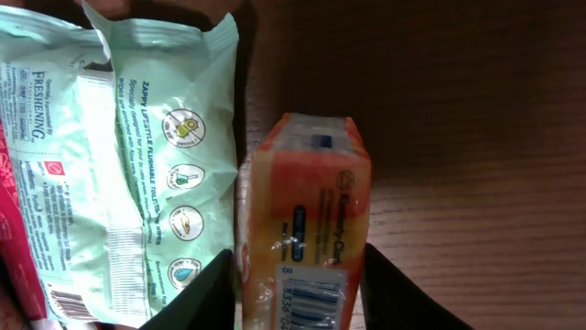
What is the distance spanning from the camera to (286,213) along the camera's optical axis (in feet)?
0.204

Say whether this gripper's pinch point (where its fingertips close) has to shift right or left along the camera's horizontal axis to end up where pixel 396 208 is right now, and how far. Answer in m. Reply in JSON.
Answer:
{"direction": "right", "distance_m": 0.041}

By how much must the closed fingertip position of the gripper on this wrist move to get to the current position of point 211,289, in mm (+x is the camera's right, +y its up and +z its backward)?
(-18, 6, 27)

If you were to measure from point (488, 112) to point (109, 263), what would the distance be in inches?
5.63

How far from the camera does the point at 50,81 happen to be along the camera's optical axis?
0.284 ft

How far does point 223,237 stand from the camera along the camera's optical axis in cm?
11.2

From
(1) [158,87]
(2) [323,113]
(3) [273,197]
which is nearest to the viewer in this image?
(3) [273,197]

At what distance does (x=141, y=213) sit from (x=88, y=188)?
0.018 meters

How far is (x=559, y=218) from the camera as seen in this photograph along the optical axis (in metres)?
0.111

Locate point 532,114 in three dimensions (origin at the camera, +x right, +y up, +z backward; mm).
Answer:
(83, 17, -100)

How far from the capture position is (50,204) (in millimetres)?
97

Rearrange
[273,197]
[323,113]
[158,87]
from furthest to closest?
1. [323,113]
2. [158,87]
3. [273,197]

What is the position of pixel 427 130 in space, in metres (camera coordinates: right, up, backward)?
(0.049, 0.012, -0.105)

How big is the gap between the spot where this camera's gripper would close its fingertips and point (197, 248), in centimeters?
3.6

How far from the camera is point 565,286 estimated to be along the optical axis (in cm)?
12.0

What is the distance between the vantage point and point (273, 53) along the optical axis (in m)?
0.102

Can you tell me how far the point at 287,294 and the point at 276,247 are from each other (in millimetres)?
13

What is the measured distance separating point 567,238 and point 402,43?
9.9cm

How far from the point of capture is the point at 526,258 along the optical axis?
0.118m

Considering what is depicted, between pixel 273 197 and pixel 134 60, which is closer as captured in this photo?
pixel 273 197

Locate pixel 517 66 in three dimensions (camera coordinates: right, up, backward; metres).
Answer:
(0.075, 0.032, -0.096)

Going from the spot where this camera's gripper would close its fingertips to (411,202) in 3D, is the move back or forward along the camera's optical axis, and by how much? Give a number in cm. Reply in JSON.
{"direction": "forward", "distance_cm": 2.0}

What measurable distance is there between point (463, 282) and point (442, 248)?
0.77 inches

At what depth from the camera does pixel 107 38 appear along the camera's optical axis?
0.290 ft

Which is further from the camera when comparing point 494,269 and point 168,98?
point 494,269
